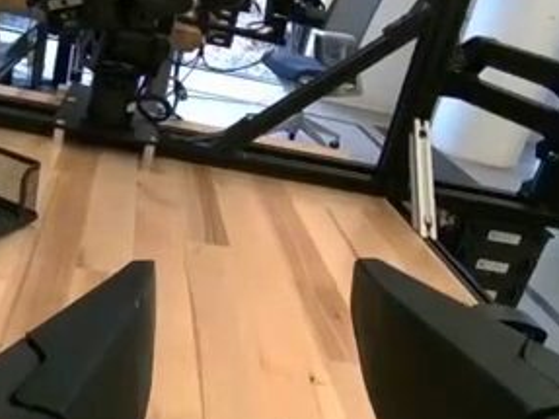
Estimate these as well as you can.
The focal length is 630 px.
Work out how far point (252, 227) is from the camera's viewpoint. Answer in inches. ~24.9 inches
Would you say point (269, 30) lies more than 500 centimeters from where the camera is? no
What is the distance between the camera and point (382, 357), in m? ~0.095 meters
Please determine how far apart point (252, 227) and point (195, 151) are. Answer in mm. ~181 millimeters
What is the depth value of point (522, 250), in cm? ~90.1 centimeters
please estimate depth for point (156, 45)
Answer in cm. ~69.5 centimeters
